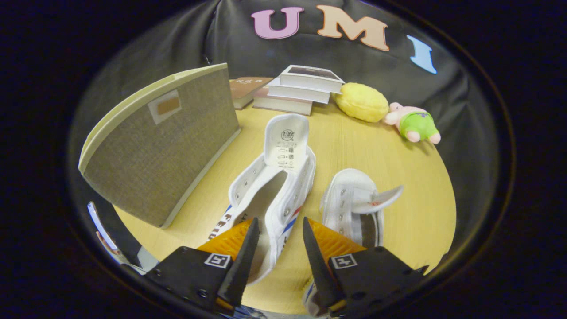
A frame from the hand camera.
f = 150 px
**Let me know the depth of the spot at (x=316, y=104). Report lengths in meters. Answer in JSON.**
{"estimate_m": 0.422}

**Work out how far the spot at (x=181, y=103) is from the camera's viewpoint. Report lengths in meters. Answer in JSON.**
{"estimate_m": 0.132}

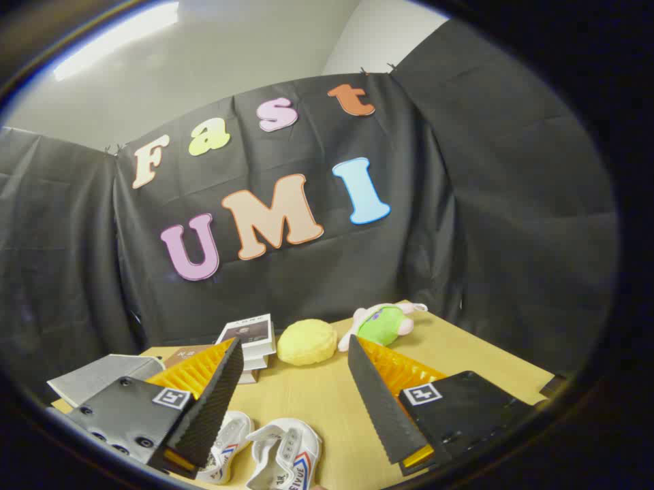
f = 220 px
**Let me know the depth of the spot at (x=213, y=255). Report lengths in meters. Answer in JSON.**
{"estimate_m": 0.927}

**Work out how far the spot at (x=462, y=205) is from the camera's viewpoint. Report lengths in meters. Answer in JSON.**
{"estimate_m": 0.855}

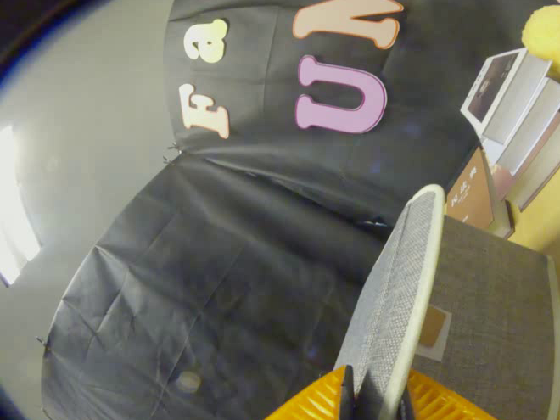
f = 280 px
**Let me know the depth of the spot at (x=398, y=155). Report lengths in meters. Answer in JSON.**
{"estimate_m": 0.893}

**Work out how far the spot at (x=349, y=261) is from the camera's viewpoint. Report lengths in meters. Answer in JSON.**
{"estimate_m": 1.027}

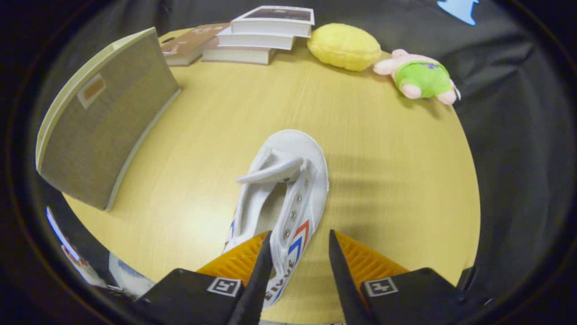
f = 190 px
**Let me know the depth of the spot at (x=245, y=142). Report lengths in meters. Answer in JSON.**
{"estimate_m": 0.263}

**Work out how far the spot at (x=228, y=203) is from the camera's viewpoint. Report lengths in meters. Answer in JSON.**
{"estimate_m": 0.222}

